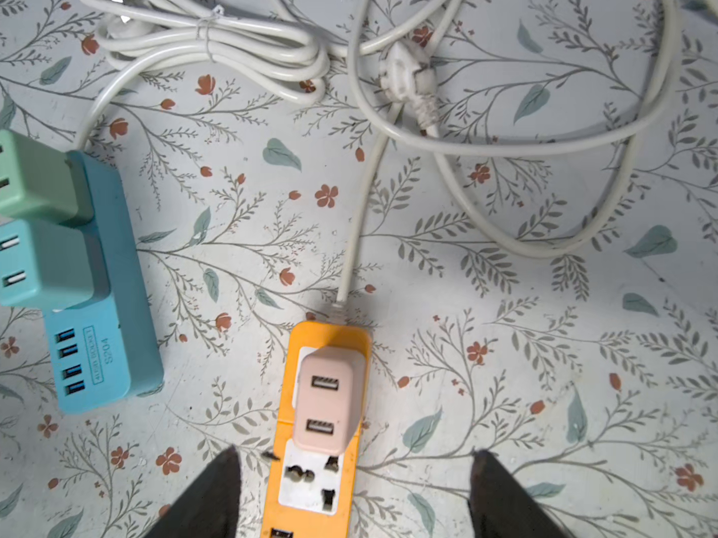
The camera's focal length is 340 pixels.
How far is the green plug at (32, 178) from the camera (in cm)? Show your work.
True size ≈ 4.3 cm
Edges: (27, 218), (37, 142)
Apparent size = √((37 − 27)² + (218 − 142)²) = 77 px
Distance from the camera = focal length × true size / apparent size = 340 × 4.3 / 77 = 19.0 cm
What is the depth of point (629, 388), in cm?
21.1
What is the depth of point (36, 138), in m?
0.27
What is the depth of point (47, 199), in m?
0.19
